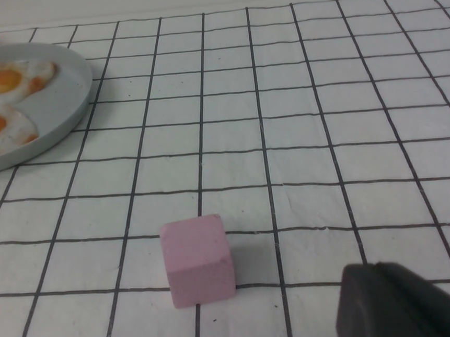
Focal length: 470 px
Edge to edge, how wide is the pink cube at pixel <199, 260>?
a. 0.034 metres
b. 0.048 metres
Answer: a
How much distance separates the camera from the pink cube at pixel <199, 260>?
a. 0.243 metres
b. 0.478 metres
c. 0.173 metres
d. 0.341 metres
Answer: a
